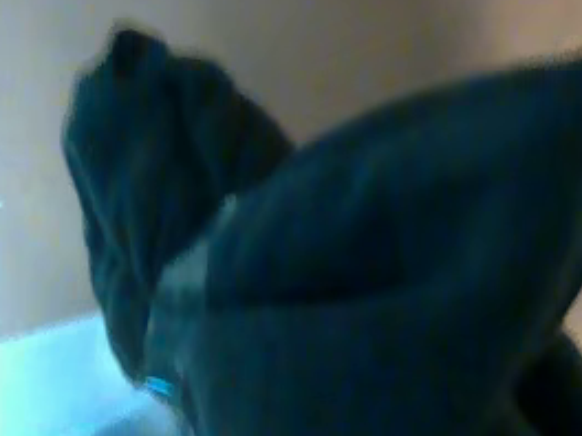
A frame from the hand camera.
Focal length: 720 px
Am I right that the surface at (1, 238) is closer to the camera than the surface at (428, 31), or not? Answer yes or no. no
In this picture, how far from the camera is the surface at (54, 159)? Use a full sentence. From where the picture was taken, the surface at (54, 159) is about 44.8 centimeters away.
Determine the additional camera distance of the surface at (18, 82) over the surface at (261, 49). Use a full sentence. Compared with the surface at (261, 49), the surface at (18, 82) is farther from the lens by 16.4 centimeters.
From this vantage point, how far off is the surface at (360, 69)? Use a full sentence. Along the camera's viewing axis, the surface at (360, 69) is 25.2 centimeters out.
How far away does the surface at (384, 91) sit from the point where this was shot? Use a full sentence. Relative to the camera, the surface at (384, 91) sits at a depth of 24.8 centimeters.
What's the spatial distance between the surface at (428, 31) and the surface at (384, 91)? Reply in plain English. Straight-line distance, the surface at (428, 31) to the surface at (384, 91): 2.7 centimeters.
